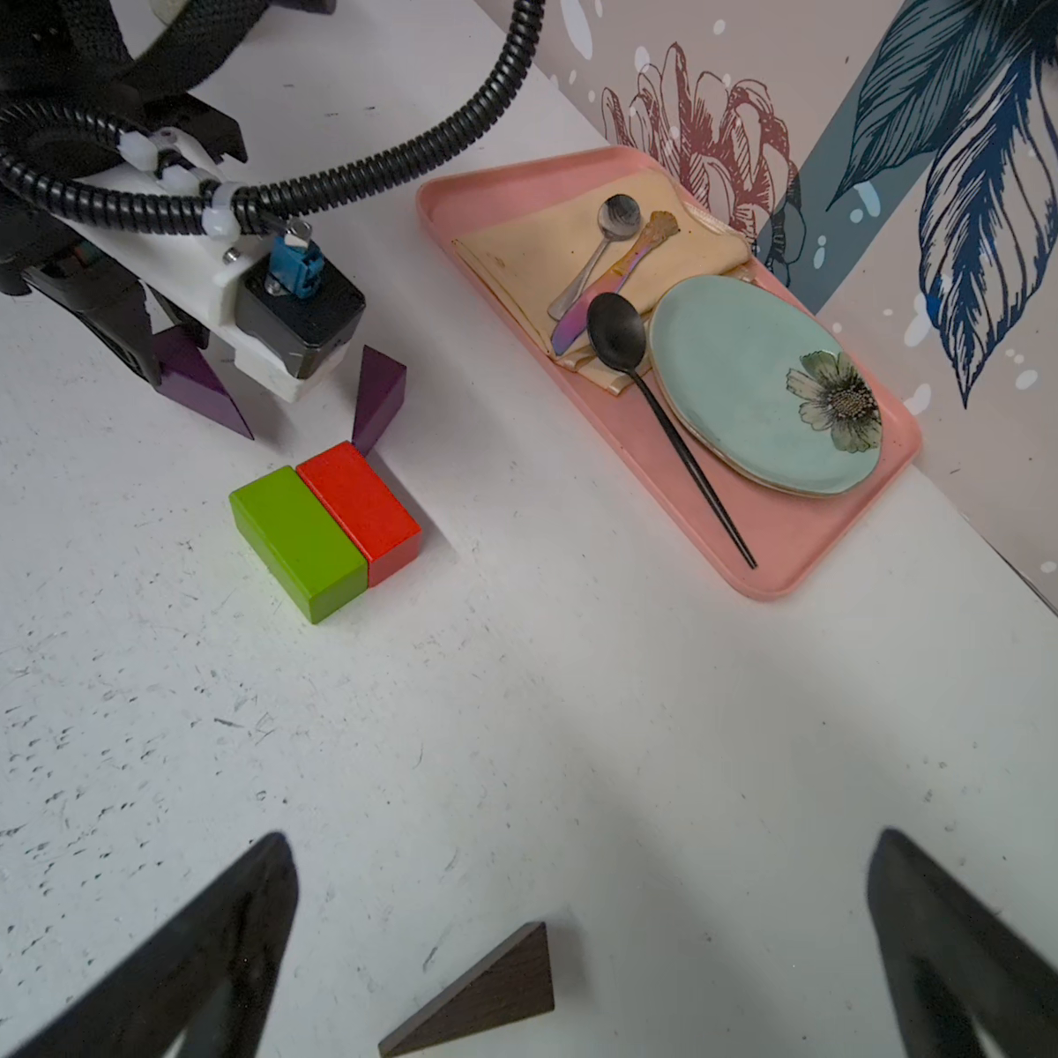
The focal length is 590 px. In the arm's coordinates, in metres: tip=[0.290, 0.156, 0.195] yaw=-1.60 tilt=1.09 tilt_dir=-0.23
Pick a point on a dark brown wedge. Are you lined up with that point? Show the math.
Dark brown wedge: pixel (475, 999)
Where the gripper would land if lowered straight down: (426, 910)
Error right in the image ≈ 0.017 m
Error up in the image ≈ -0.026 m
Image right, in the arm's axes = (cos(yaw), sin(yaw)) = (cos(-1.60), sin(-1.60)) = (-0.029, -1.000)
Image up, in the arm's axes = (-sin(yaw), cos(yaw)) = (1.000, -0.029)
Move = error right * image right + error up * image up = 0.017 * (-0.029, -1.000) + (-0.026) * (1.000, -0.029) = (-0.026, -0.016) m
Goal = tip + move = (0.290, 0.156) + (-0.026, -0.016) = (0.264, 0.140) m
Length of the move = sqrt((-0.026)^2 + (-0.016)^2) = 0.031 m
Lined up (within 0.02 m)? 0.031 >= 0.02, so no
